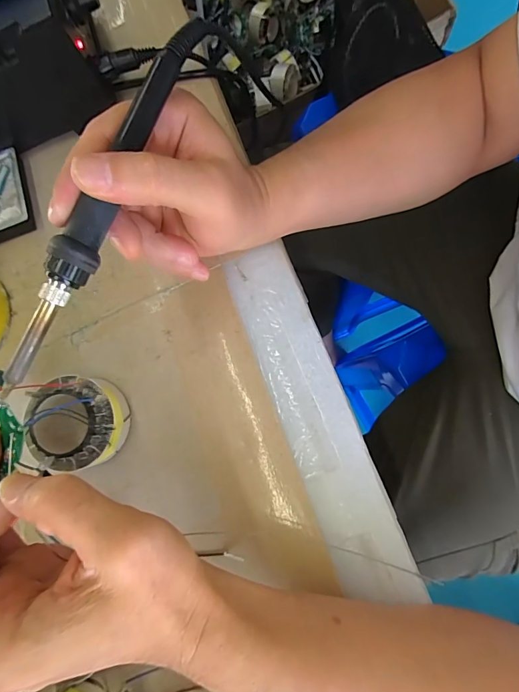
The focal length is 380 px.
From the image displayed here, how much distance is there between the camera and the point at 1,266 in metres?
0.318

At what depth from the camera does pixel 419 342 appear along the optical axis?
55.4 centimetres

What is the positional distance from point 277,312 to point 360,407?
1.964 ft

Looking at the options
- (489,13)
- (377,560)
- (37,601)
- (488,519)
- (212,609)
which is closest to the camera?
(37,601)

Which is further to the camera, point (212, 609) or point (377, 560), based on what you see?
point (377, 560)

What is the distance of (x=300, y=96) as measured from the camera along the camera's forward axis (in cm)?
65.3

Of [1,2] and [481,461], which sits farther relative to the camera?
[481,461]

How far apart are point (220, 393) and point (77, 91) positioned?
0.256 m

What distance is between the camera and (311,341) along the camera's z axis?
0.280 meters

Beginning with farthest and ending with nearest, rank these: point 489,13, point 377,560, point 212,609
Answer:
point 489,13 > point 377,560 > point 212,609

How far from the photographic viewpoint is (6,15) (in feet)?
0.806

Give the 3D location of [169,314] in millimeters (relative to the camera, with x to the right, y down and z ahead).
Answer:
(-70, -24, 293)

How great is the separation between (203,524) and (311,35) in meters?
0.838

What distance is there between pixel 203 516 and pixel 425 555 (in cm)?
27.4

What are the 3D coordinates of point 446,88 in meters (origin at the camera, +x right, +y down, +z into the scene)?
(0.138, -0.190, 0.289)

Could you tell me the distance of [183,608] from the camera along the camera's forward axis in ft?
0.542

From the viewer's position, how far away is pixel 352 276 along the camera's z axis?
1.780 ft

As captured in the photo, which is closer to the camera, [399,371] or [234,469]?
[234,469]

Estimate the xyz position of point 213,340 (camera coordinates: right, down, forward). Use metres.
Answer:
(-0.035, -0.004, 0.284)

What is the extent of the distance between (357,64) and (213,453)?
22.05 inches

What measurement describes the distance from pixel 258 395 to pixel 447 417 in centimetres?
25.5

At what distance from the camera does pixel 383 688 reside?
0.175 metres

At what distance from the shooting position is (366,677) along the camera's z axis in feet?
0.577
